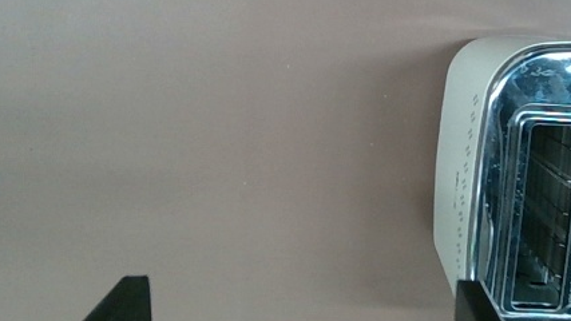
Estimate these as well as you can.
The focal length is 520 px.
Q1. Which way and how far, horizontally and vertically, to line the fingers up with the toaster? Roughly is fine. Don't use digits.
A1. right by seven inches, then up by zero inches

Q2. How much more must the gripper move forward for its fingers to be level with the toaster? Roughly is fine. Don't use digits.
A2. eight inches

